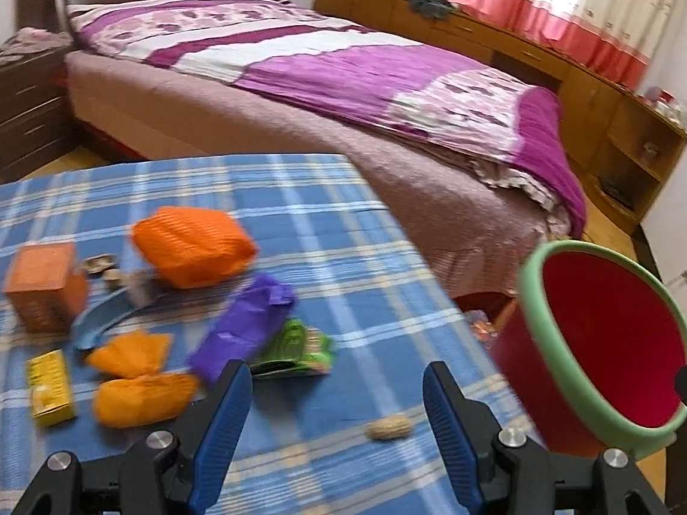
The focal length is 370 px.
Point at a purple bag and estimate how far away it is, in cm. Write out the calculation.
Pixel: (257, 313)
Endpoints: (224, 313), (263, 347)
Span in pixels = sqrt((263 - 224)^2 + (347 - 313)^2) = 52 px
True span: about 3.1 cm
Depth = focal length * true span / span in pixels = 370 * 3.1 / 52 = 22.1 cm
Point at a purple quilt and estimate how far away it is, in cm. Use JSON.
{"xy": [473, 105], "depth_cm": 97.7}
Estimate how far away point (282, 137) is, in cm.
79.0
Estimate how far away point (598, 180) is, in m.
2.106
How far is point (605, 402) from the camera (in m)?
0.216
